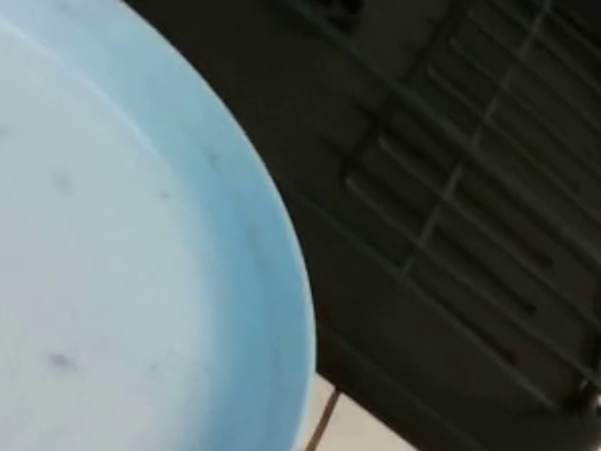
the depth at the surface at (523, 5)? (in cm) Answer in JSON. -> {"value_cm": 50.4}
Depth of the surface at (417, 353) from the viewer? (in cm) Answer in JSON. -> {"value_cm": 31.6}
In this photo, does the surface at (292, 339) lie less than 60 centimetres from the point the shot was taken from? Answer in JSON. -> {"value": true}
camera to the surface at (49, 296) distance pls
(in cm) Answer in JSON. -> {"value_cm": 25.6}
